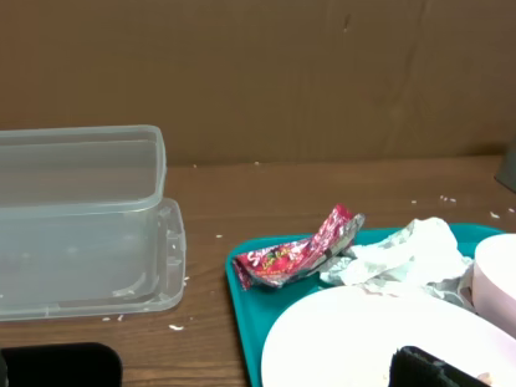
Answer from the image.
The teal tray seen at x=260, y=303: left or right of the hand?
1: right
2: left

1

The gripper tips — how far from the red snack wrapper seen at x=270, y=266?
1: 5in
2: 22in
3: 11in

3

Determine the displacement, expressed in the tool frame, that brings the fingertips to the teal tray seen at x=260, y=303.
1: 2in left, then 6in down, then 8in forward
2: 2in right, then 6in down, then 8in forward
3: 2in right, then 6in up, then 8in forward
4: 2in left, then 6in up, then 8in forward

2

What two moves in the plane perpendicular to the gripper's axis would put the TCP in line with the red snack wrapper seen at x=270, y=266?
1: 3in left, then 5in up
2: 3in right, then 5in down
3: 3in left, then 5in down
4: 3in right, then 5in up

2

